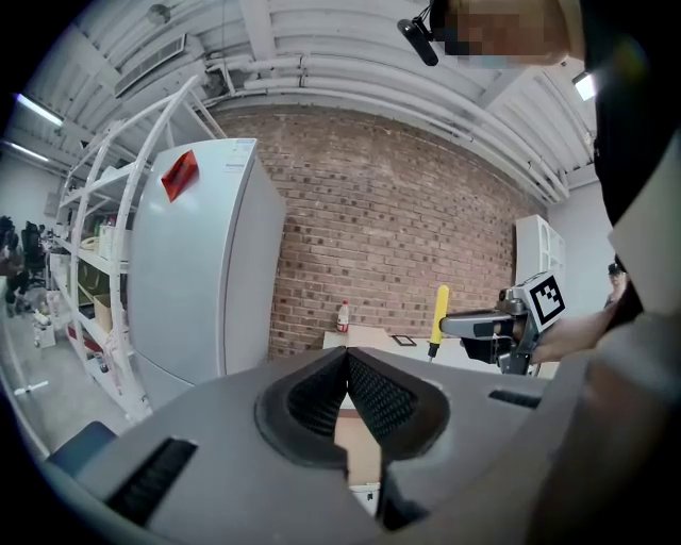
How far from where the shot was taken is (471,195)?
1.171m

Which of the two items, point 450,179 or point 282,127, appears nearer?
point 282,127

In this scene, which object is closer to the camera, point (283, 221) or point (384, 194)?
point (283, 221)

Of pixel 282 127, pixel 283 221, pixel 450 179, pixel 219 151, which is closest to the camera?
pixel 219 151

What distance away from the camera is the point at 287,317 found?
100.4 centimetres

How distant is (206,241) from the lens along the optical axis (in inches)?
15.10

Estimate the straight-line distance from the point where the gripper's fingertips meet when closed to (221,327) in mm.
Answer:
513

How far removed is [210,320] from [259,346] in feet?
1.484

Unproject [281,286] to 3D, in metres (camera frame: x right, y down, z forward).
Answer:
(-0.406, 0.115, 1.003)

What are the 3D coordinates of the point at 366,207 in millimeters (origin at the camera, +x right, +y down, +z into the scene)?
(158, -432, 1068)

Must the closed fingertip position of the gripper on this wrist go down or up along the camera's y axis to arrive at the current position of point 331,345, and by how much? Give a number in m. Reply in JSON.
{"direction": "down", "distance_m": 0.363}

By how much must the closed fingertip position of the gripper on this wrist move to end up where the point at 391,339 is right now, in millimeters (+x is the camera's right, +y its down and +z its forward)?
(313, 424, 912)

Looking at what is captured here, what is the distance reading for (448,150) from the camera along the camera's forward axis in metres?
1.164

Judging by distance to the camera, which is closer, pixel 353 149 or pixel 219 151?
pixel 219 151

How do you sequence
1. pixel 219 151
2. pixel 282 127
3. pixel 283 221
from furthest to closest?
pixel 282 127
pixel 283 221
pixel 219 151

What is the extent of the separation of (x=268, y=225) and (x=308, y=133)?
0.934m

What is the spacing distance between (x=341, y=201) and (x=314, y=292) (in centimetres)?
63.6

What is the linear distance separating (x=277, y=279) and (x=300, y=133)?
1150 millimetres

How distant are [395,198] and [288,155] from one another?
0.854 meters

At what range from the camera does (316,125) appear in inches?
41.22

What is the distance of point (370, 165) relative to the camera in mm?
1079

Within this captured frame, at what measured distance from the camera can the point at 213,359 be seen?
383 millimetres

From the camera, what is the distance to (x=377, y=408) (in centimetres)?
6.7

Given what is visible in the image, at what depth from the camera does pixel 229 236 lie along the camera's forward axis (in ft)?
1.348

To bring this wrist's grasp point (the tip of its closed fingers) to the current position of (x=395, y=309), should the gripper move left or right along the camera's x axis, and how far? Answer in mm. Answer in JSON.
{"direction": "right", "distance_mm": 351}

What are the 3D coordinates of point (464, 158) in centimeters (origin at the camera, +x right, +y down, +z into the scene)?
(119.7, -110.6, 118.4)

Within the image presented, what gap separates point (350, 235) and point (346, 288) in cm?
35.4
